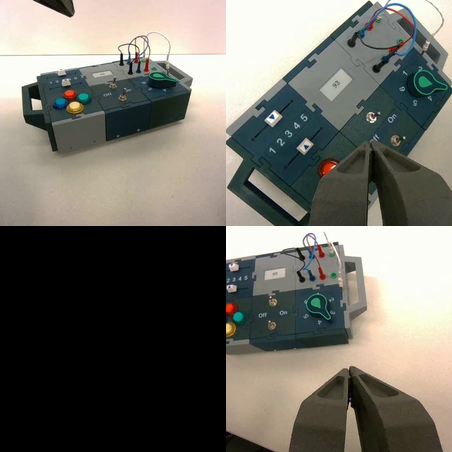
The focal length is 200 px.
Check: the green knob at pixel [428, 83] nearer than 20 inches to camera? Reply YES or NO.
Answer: YES.
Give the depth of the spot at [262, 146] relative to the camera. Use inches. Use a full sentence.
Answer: From where the picture was taken, the spot at [262, 146] is about 10.9 inches away.
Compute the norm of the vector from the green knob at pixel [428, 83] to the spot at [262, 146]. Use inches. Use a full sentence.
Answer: As the crow flies, the green knob at pixel [428, 83] to the spot at [262, 146] is 10.5 inches.
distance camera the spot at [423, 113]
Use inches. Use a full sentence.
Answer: From the lens, the spot at [423, 113] is about 13.3 inches away.
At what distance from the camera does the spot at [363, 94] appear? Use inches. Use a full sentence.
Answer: In camera coordinates, the spot at [363, 94] has a depth of 12.6 inches.
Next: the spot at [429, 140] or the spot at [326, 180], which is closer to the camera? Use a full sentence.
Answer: Comparing how far the spot at [429, 140] and the spot at [326, 180] are from the camera, the nearer is the spot at [326, 180].
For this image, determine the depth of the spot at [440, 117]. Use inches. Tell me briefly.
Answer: The spot at [440, 117] sits 17.3 inches from the camera.
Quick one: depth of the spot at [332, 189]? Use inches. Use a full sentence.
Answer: Seen from the camera, the spot at [332, 189] lies at a depth of 2.5 inches.
